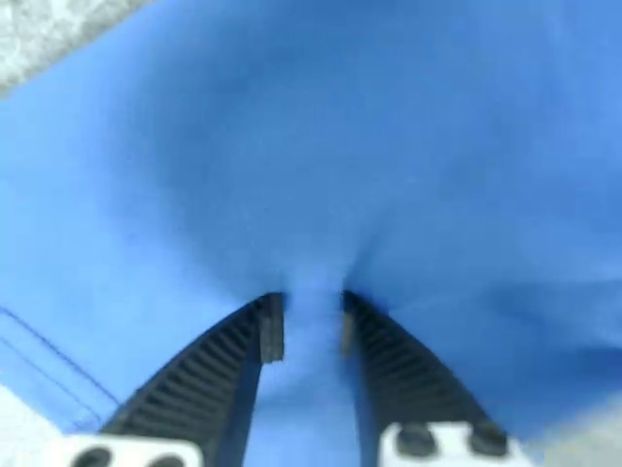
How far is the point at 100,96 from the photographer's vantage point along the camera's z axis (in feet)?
0.377

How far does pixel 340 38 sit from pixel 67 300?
0.392 ft

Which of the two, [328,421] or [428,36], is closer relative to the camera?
[428,36]

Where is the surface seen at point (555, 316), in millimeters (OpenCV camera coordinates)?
(77, 26, 136)

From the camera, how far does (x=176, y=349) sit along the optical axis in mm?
159

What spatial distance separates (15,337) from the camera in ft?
0.511

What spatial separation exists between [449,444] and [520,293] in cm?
7.4

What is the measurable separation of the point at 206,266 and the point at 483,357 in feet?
0.312

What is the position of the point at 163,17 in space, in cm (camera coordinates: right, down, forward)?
(-3.2, -5.0, 10.4)

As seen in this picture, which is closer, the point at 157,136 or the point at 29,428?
the point at 157,136

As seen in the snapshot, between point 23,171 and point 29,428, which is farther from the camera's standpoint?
point 29,428

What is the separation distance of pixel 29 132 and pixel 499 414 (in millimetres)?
175

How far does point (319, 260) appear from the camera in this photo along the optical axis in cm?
13.7

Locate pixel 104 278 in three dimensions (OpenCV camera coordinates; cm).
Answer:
(-6.4, 1.6, 14.4)

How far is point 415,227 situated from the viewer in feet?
0.420

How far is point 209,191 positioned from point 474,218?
75mm

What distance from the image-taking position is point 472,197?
12.1 centimetres

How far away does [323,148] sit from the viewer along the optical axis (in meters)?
0.118

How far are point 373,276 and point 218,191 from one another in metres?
0.054

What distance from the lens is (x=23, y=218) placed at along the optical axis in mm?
134

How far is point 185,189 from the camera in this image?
0.128m
